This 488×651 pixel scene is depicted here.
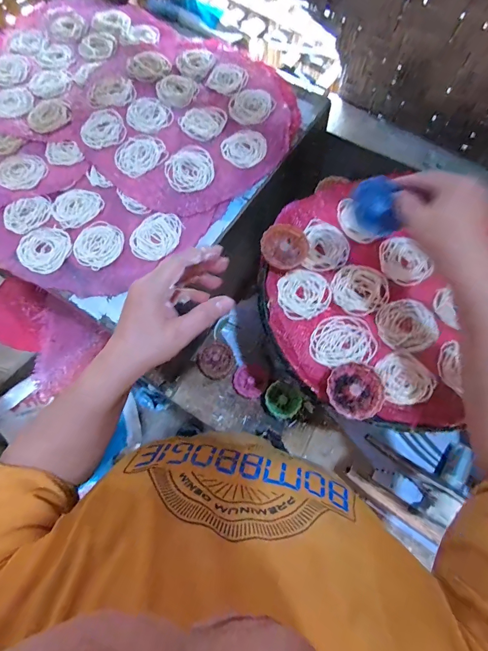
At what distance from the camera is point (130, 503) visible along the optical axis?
27.5cm

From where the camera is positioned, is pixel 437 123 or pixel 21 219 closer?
pixel 21 219

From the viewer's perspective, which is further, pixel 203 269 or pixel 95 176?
pixel 95 176

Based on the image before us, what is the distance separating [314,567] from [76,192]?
55.4cm

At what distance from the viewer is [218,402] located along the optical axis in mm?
652

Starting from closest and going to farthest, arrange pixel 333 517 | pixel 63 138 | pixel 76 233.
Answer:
1. pixel 333 517
2. pixel 76 233
3. pixel 63 138

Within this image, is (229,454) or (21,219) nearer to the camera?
(229,454)

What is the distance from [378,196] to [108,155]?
0.41 metres

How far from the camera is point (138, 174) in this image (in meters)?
0.52

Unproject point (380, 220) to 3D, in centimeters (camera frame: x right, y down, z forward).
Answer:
(14.5, -11.2, 37.5)

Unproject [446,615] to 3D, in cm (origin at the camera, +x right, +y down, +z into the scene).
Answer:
(11.9, 17.1, 20.7)

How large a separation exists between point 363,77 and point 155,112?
1.531ft

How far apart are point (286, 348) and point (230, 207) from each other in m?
0.23

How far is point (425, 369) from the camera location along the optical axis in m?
0.41

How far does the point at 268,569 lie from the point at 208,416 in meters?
0.41

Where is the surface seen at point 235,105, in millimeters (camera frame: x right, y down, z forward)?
(-13, -359, 573)

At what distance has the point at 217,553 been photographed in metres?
0.25

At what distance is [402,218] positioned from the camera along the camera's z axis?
0.35 metres

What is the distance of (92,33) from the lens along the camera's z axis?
0.65 metres

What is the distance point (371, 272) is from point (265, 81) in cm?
38.7

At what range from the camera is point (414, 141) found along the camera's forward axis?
2.449 feet

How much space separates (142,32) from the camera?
639 millimetres

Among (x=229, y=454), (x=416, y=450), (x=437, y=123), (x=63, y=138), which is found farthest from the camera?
(x=437, y=123)
